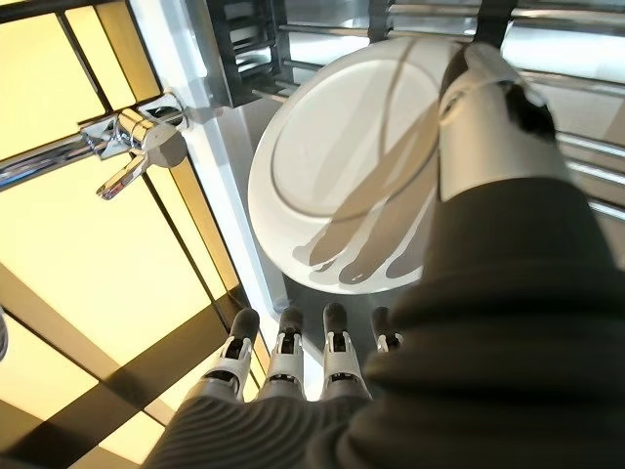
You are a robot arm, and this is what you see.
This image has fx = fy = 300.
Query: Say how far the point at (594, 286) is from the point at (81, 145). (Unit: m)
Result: ~0.397 metres
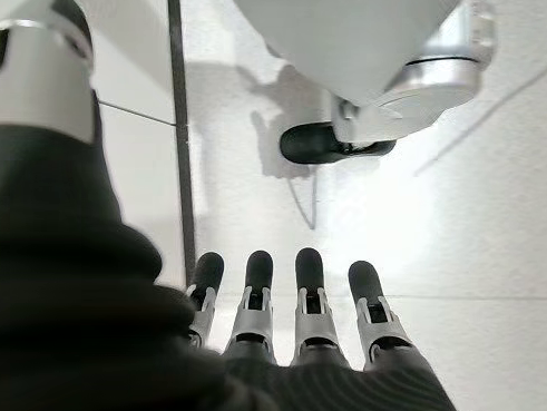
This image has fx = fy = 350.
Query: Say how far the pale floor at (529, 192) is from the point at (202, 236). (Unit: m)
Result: ~0.516 metres
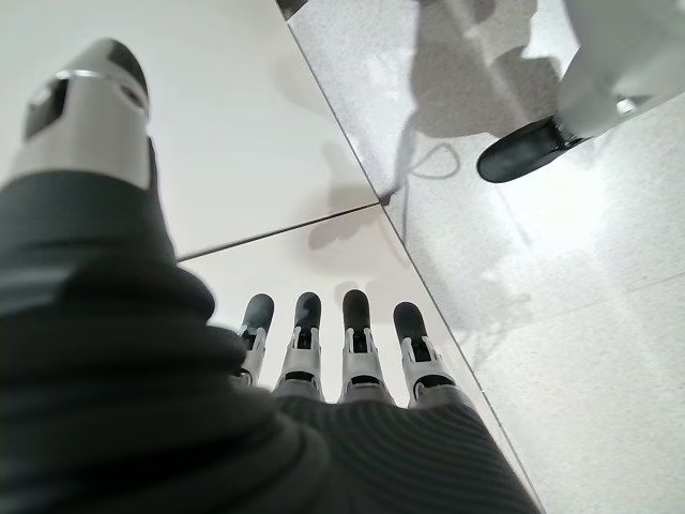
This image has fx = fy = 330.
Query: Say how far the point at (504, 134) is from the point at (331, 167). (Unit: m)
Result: ~0.297 metres
